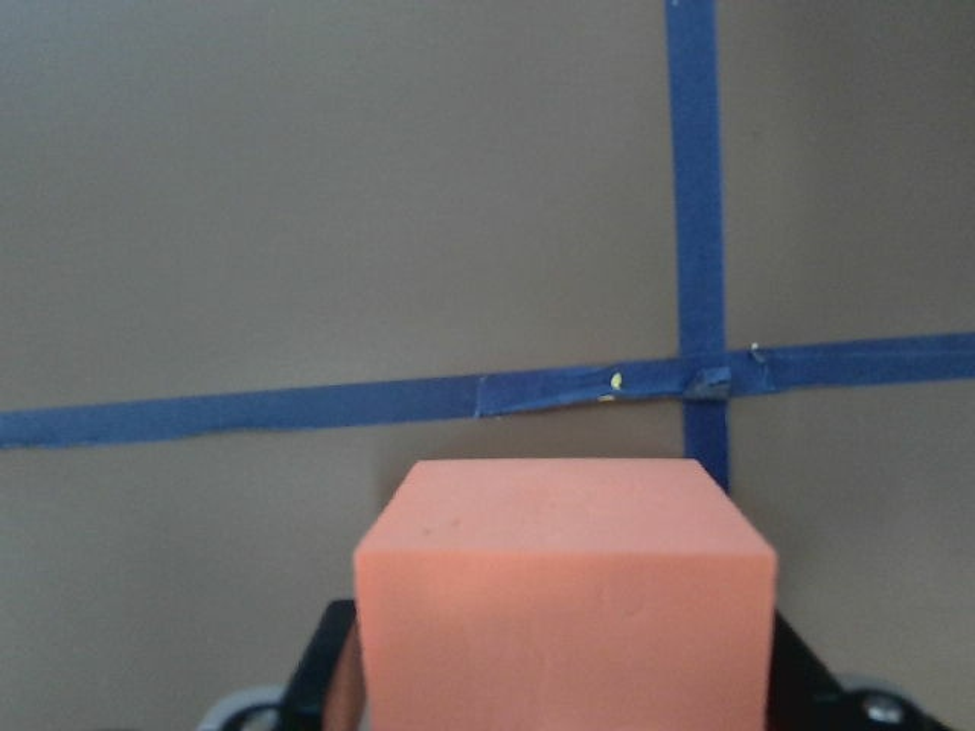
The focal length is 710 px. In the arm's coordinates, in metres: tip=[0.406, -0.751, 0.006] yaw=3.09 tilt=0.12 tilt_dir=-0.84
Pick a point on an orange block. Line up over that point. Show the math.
Orange block: pixel (540, 594)
Spot straight below the gripper: (543, 615)
Offset right in the image ~ 0.002 m
Offset up in the image ~ 0.026 m
Image right, in the arm's axes = (cos(yaw), sin(yaw)) = (cos(3.09), sin(3.09)) = (-0.999, 0.052)
Image up, in the arm's axes = (-sin(yaw), cos(yaw)) = (-0.052, -0.999)
Move = offset right * image right + offset up * image up = 0.002 * (-0.999, 0.052) + 0.026 * (-0.052, -0.999) = (-0.003, -0.026) m
Goal = tip + move = (0.406, -0.751) + (-0.003, -0.026) = (0.403, -0.777) m
Length of the move = sqrt((-0.003)**2 + (-0.026)**2) = 0.026 m
Lined up before the move (within 0.02 m)? 0.026 >= 0.02, so no
